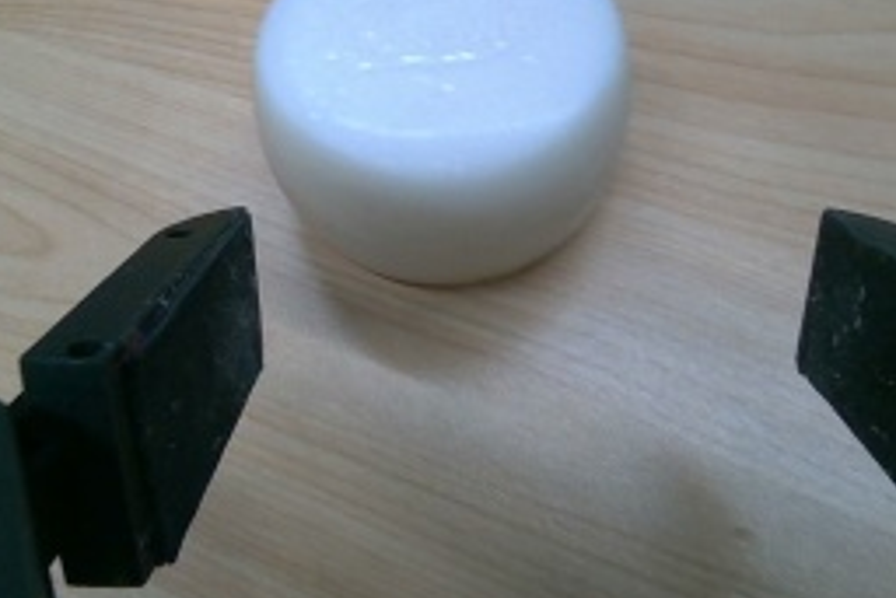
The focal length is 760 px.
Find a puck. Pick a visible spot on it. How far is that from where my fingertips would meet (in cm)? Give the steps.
Where the fingertips would meet: at (527, 285), depth ≈ 11.2 cm
Puck: at (446, 96), depth ≈ 11.7 cm
Ahead = object depth - fingertip depth = 11.7 - 11.2 = 0.5 cm
Right of the fingertips ≈ -1.2 cm
Down from the fingertips ≈ -2.9 cm
Distance = √(ahead² + right² + down²) = √(0.5² + (-1.2)² + (-2.9)²) = 3.2 cm
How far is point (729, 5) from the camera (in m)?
0.18
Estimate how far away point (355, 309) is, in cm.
13.8
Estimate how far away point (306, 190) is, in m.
0.12
